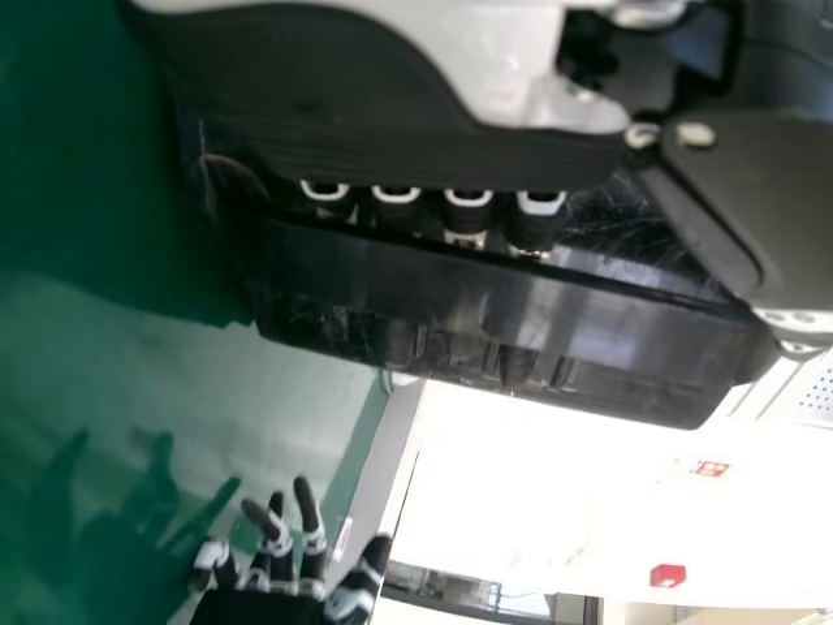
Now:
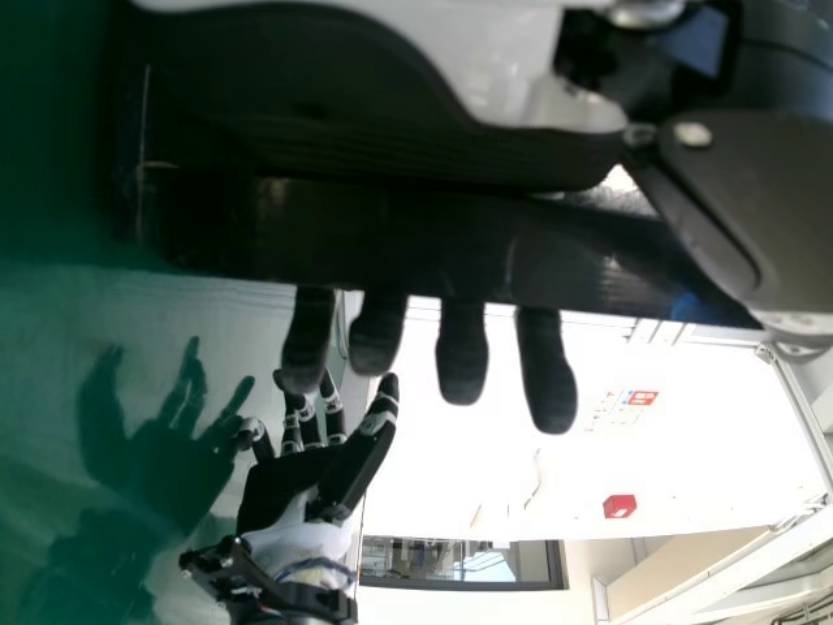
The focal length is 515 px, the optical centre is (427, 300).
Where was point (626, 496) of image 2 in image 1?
[677, 567]
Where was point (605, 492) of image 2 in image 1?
[655, 560]
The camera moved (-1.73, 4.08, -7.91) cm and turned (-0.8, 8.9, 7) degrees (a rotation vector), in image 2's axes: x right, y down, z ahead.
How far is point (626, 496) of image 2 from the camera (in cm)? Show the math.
In image 1: (677, 567)
Lens distortion: too large to triangulate
Depth ~ 111.9 cm
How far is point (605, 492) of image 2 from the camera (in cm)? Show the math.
In image 1: (655, 560)
Lens distortion: too large to triangulate
Depth ~ 111.8 cm
